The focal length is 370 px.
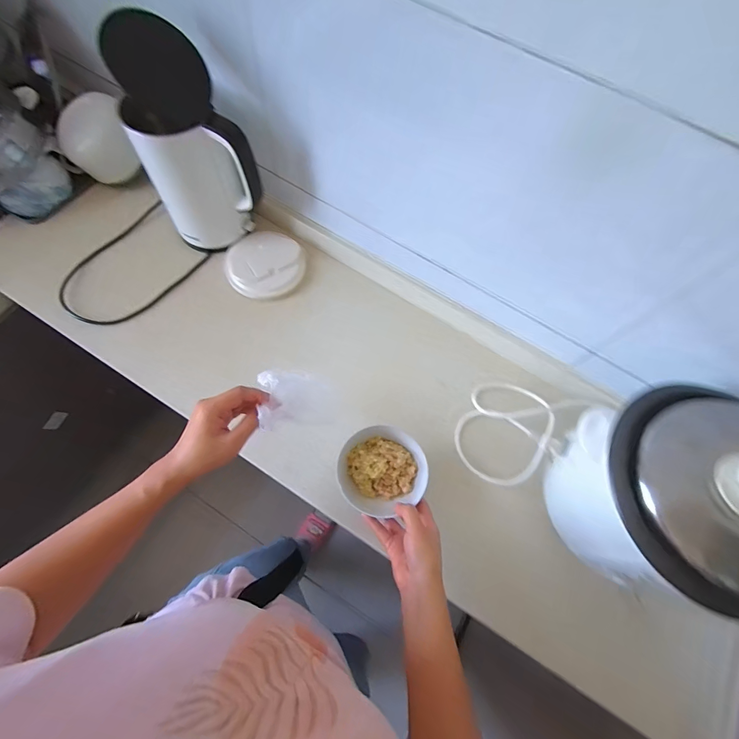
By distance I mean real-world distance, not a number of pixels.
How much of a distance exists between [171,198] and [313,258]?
0.256 metres

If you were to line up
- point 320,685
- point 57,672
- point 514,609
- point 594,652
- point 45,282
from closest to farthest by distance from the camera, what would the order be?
point 57,672
point 320,685
point 594,652
point 514,609
point 45,282

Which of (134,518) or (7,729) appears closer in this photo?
(7,729)

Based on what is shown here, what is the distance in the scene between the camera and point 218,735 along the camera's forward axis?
0.658ft

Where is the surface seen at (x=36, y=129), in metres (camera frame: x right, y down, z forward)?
(-0.610, -0.440, 0.672)

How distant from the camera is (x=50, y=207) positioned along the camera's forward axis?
73.2cm

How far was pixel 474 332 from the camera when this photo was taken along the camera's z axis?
0.658 metres

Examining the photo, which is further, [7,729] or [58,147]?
[58,147]

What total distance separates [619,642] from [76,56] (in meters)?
1.406

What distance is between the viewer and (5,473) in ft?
3.031

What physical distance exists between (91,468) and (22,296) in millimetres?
632

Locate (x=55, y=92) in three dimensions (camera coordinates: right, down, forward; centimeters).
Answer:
(-59.0, -52.1, 68.9)

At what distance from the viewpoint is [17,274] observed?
0.696 m

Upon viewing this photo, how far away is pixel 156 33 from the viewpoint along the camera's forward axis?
0.476 meters

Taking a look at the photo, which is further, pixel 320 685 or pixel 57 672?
pixel 320 685

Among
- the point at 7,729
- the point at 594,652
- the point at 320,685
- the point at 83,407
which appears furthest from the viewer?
the point at 83,407

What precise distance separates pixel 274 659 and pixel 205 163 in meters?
0.625

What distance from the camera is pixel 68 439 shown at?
3.407 feet

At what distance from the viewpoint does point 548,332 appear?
588mm

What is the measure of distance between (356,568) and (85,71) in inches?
56.67

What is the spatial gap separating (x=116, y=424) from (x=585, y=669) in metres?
1.295

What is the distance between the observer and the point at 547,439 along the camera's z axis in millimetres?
552

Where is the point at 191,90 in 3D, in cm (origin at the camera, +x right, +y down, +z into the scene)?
(-27.1, -42.5, 55.8)
